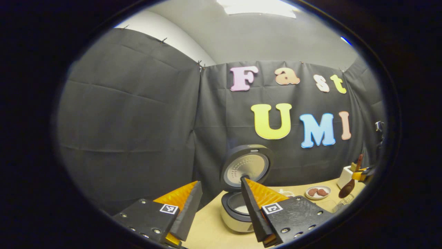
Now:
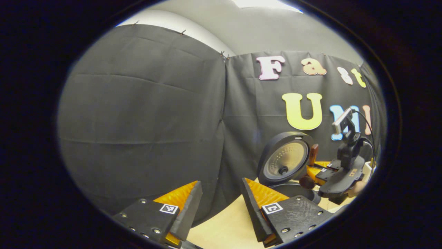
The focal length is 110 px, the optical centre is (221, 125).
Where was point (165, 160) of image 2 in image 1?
[139, 168]
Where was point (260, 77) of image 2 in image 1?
[231, 88]
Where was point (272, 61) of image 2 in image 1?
[245, 72]
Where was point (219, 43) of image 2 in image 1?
[199, 51]
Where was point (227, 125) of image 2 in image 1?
[198, 135]
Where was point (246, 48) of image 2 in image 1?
[225, 57]
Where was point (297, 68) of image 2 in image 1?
[269, 78]
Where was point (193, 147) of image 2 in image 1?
[165, 156]
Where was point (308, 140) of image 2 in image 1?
[266, 152]
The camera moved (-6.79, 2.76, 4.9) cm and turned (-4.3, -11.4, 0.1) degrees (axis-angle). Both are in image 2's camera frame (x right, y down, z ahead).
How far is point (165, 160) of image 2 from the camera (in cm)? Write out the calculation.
Match in image 1: (139, 168)
Lens distortion: too large to triangulate
Depth ~ 56.9 cm
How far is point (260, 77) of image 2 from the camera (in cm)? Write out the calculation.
Match in image 1: (231, 88)
Lens distortion: too large to triangulate
Depth ~ 90.4 cm
